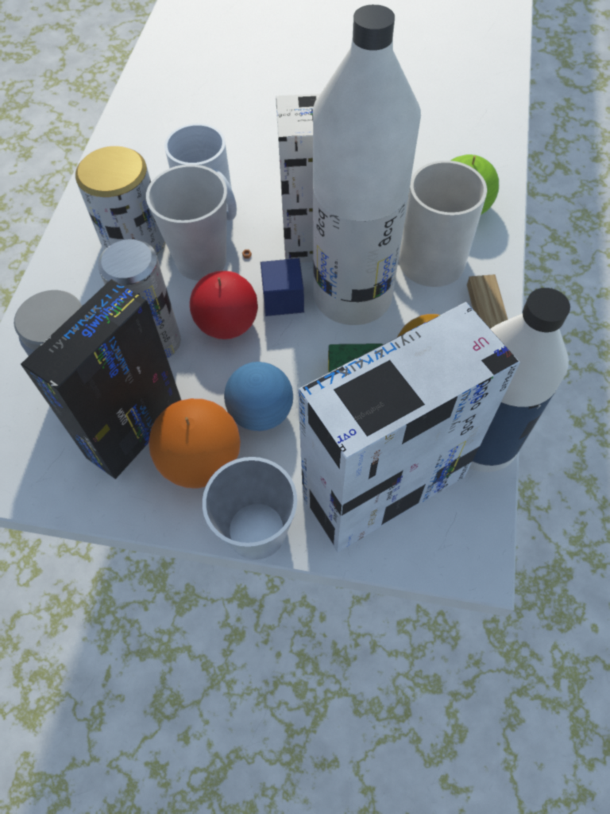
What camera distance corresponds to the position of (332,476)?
19.37 inches

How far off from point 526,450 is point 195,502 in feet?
3.089

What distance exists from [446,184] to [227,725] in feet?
3.055

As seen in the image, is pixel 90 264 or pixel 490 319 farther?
pixel 90 264

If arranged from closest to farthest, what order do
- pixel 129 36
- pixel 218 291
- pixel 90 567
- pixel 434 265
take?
1. pixel 218 291
2. pixel 434 265
3. pixel 90 567
4. pixel 129 36

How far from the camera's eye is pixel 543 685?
1176 millimetres

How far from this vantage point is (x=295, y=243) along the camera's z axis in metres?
0.750

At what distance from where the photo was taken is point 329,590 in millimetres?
1261

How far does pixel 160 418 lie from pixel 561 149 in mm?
1631

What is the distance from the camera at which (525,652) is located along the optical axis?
1204mm

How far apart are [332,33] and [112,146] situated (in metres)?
0.452

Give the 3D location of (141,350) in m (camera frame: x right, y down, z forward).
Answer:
(-0.137, -0.048, 0.571)

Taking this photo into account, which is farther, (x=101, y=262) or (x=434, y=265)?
(x=434, y=265)

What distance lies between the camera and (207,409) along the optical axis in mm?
604

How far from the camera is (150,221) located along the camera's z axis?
74.1cm

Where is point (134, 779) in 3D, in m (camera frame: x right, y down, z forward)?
(-0.280, 0.611, 1.115)

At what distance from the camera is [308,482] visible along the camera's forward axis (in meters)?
0.578
